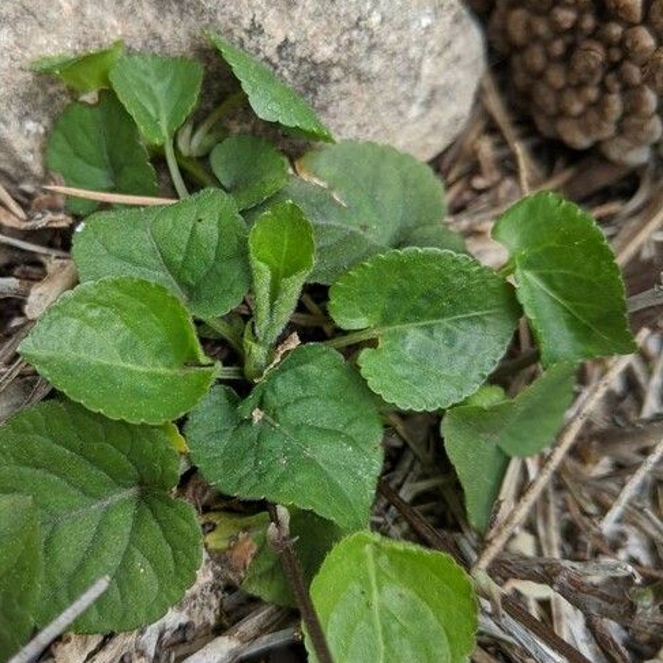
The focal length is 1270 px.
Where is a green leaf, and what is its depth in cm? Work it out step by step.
Pixel: (91, 511)
Opposite edges: (7, 424), (179, 598)
Size in the image = √((179 − 7)² + (598 − 424)²) = 245 px
Real size ≈ 4.0 cm
Distance = focal length × real size ÷ size in the image = 1270 × 4.0 ÷ 245 = 20.7 cm
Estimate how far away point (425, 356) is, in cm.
21.9
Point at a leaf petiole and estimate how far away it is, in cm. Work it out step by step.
Pixel: (215, 117)
Opposite edges: (189, 147), (243, 91)
Size in the image = √((243 − 189)² + (147 − 91)²) = 78 px
Real size ≈ 1.4 cm
Distance = focal length × real size ÷ size in the image = 1270 × 1.4 ÷ 78 = 22.8 cm
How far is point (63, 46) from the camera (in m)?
0.226
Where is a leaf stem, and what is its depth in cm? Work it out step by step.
Pixel: (174, 169)
Opposite edges: (166, 139), (183, 199)
Size in the image = √((183 − 166)² + (199 − 139)²) = 62 px
Real size ≈ 1.1 cm
Distance = focal length × real size ÷ size in the image = 1270 × 1.1 ÷ 62 = 22.5 cm
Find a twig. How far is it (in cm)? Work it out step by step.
Pixel: (552, 460)
Opposite edges: (478, 567), (644, 330)
Size in the image = √((644 − 478)² + (567 − 330)²) = 289 px
Real size ≈ 5.2 cm
Distance = focal length × real size ÷ size in the image = 1270 × 5.2 ÷ 289 = 22.9 cm
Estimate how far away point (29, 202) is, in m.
0.234
